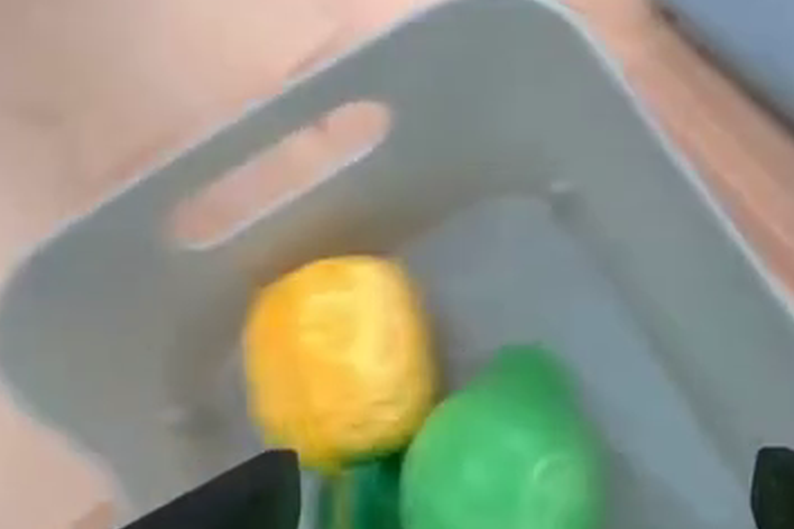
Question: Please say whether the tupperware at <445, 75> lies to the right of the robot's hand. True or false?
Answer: False.

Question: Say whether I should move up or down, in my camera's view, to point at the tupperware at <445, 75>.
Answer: Up.

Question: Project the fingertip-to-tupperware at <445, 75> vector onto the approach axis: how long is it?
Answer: 3 inches.

